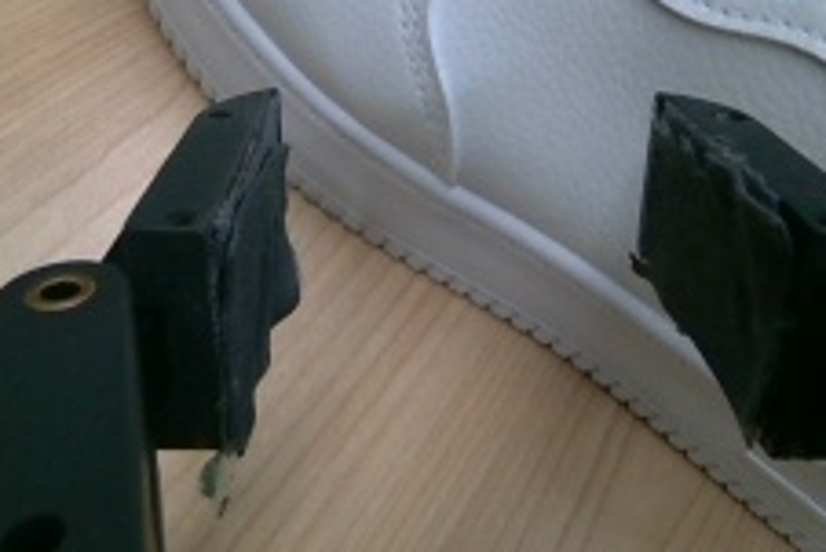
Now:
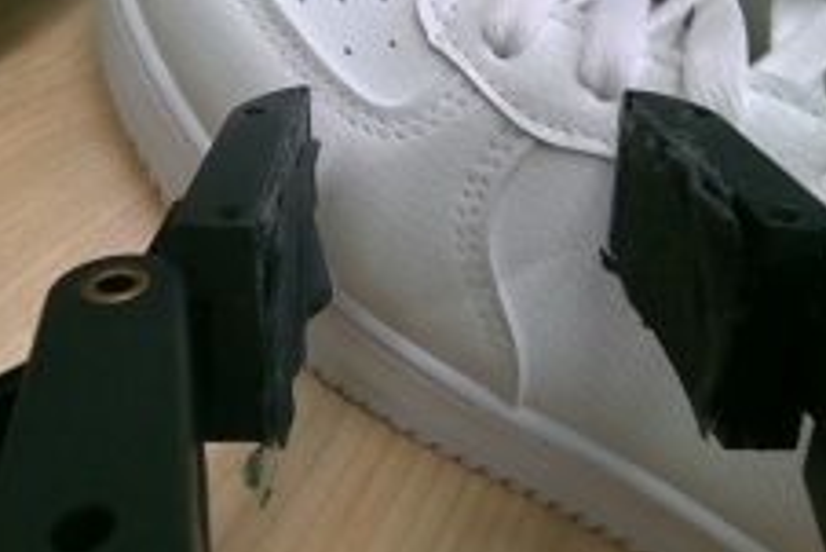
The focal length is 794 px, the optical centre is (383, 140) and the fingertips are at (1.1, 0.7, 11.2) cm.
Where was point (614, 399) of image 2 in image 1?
[539, 171]
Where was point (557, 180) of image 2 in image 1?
out of view
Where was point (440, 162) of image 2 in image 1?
out of view
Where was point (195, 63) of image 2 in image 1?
out of view
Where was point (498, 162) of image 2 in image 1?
out of view
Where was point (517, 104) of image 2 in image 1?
out of view
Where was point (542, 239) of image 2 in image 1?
[478, 16]
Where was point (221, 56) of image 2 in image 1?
out of view
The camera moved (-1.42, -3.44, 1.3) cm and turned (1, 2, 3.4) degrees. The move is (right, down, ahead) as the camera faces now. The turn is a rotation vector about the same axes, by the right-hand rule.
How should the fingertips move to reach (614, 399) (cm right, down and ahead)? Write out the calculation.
In image 1: (539, 171)
Lens distortion: small
Without the rotation = (539, 171) rotated by (-1, -2, -3.4) degrees = (512, 176)
Shift in y = 176 - 399 = -223 px
Pixels from centre = 176 - 140 = 36 px
Depth = (focal length * move down - pixels from centre * move ahead) / shift = (794 * (-3.44) - 36 * 1.3) / (-223) = (-2731.36 - 46.8) / (-223) = -2778.16 / (-223) = 12.5 cm
Right of the camera = (x - centre x) * depth / focal length = (614 - 383) * 12.5 / 794 = 3.6 cm
Down from the camera = (y - centre y) * depth / focal length = (399 - 140) * 12.5 / 794 = 4.1 cm
From the fingertips = (right, down, depth) - fingertips = (3.6, 4.1, 12.5) - (1.1, 0.7, 11.2) = (2.5, 3.4, 1.3) cm
Would closing now pinch that exact spot? no
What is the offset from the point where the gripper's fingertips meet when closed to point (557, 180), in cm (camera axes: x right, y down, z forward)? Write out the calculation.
In image 1: out of view, so can't triangulate
Estimated depth ≈ 11.8 cm
Right of the camera = (x - centre x) * depth / focal length = (557 - 383) * 11.8 / 794 = 2.6 cm
Down from the camera = (y - centre y) * depth / focal length = (180 - 140) * 11.8 / 794 = 0.6 cm
From the fingertips = (right, down, depth) - fingertips = (2.6, 0.6, 11.8) - (1.1, 0.7, 11.2) = (1.5, -0.1, 0.6) cm
Would closing now pinch that exact spot? maybe
